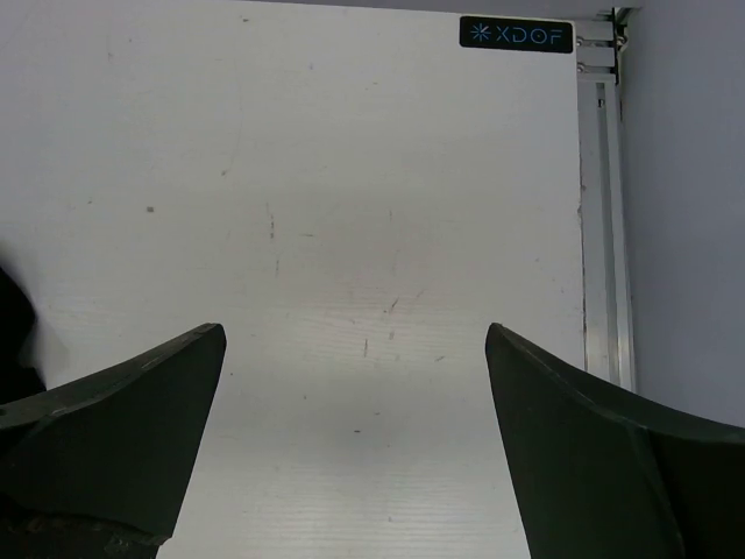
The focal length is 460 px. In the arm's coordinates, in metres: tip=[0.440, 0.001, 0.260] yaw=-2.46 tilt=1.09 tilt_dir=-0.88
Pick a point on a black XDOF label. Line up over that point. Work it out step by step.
Black XDOF label: pixel (539, 35)
Where the gripper would land: (366, 364)
Error right in the picture ≈ 0.164 m
Error up in the picture ≈ 0.319 m
Picture right, in the arm's axes = (cos(yaw), sin(yaw)) = (cos(-2.46), sin(-2.46)) = (-0.777, -0.630)
Picture up, in the arm's axes = (-sin(yaw), cos(yaw)) = (0.630, -0.777)
Move = error right × picture right + error up × picture up = 0.164 × (-0.777, -0.630) + 0.319 × (0.630, -0.777) = (0.074, -0.351) m
Goal = tip + move = (0.440, 0.001) + (0.074, -0.351) = (0.514, -0.350) m
Distance to move = √(0.074² + (-0.351)²) = 0.359 m
Lined up before the move (within 0.02 m)? 0.359 ≥ 0.02, so no
